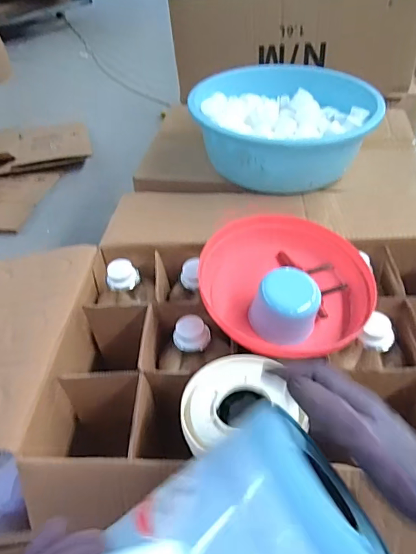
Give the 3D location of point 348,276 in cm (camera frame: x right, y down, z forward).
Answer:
(20.1, 0.0, 62.7)

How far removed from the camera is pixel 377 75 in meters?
1.061

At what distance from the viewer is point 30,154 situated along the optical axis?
2.014 metres

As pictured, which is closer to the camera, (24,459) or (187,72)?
(24,459)

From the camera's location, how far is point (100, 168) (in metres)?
1.918

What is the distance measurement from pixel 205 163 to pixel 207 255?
1.225 feet

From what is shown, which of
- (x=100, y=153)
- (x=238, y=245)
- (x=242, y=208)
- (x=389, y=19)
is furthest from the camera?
(x=100, y=153)

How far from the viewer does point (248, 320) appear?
1.900 feet

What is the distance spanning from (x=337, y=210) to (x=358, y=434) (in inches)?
21.68

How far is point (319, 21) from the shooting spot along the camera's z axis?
995 millimetres

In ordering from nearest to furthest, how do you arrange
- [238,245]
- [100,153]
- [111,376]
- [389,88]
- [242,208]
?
1. [111,376]
2. [238,245]
3. [242,208]
4. [389,88]
5. [100,153]

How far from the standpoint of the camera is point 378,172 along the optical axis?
869mm

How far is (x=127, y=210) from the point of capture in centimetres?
78.8

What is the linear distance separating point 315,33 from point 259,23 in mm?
132

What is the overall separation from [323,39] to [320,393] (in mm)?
983

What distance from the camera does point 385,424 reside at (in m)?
0.294

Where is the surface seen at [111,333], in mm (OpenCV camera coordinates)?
(-150, 89, 687)

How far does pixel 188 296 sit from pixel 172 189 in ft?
1.074

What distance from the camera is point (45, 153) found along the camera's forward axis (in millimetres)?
2030

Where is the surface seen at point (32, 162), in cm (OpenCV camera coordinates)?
(-78.7, -51.6, 197.2)

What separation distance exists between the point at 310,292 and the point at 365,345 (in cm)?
10.8

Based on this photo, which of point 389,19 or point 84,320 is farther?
point 389,19

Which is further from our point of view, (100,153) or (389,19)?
(100,153)
